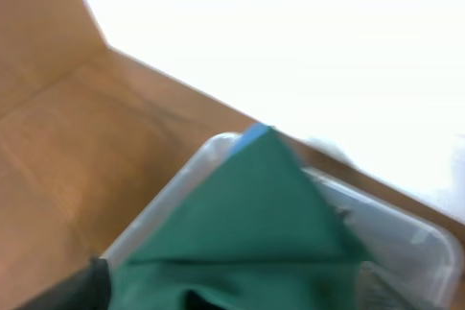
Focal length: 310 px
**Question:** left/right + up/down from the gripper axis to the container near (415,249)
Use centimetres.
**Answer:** It's 16.7 cm to the right and 11.2 cm down.

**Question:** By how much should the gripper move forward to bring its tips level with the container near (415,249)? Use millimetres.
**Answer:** Something like 159 mm.

